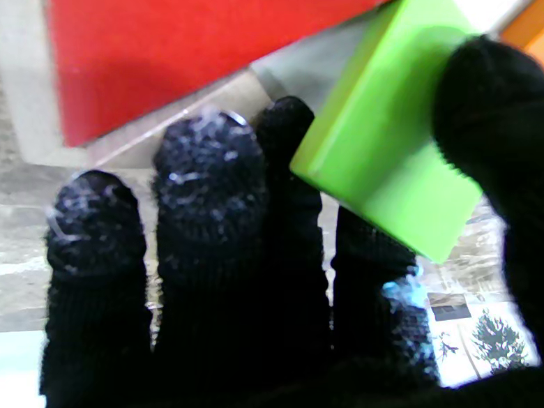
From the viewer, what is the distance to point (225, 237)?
0.077 m

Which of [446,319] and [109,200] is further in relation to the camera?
[446,319]

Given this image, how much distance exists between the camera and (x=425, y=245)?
0.102 metres

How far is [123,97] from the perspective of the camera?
0.088 meters

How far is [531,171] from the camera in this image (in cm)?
6.0

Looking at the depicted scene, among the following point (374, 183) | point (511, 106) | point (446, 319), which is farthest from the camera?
point (446, 319)

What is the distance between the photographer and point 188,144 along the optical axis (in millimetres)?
75

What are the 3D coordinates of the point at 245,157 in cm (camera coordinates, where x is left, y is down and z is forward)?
(0.5, -1.0, 7.6)

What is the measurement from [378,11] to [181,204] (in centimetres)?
6.1

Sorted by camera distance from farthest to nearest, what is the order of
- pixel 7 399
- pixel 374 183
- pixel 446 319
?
pixel 446 319 → pixel 7 399 → pixel 374 183

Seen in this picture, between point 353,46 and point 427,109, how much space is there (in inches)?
0.92

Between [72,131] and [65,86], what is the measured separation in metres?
0.015

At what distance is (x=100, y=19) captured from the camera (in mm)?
71

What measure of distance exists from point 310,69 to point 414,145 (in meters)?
0.032

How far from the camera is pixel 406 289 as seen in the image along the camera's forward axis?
0.356ft

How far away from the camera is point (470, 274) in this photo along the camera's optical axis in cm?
31.4

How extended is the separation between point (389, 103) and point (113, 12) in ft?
0.199

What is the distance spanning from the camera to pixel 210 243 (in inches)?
3.02

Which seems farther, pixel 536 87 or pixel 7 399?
pixel 7 399

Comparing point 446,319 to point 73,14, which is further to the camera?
point 446,319

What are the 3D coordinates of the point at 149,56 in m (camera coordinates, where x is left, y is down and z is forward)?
(0.026, -0.031, 0.079)

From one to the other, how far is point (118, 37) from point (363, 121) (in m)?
0.055

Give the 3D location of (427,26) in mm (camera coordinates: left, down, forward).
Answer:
(-34, -39, 83)
